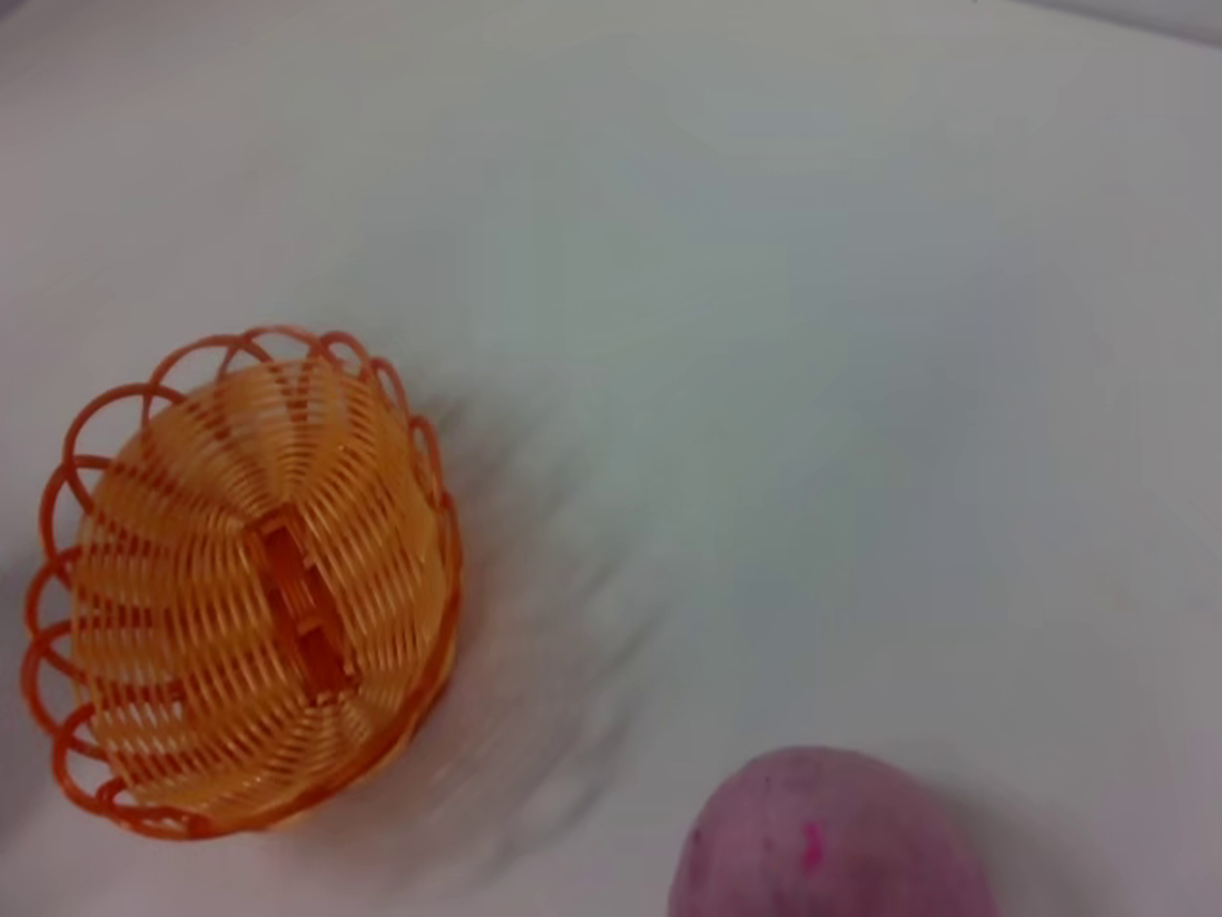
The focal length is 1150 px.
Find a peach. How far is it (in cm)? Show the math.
Pixel: (833, 837)
Opposite edges: (692, 831), (963, 831)
Size in pixels = 963 − 692 = 271 px
Actual size ≈ 5.5 cm
Distance from the camera = focal length × actual size ÷ size in pixels = 1150 × 5.5 ÷ 271 = 23.3 cm
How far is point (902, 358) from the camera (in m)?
0.343
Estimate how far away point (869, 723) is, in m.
0.281
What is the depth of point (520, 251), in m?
0.427
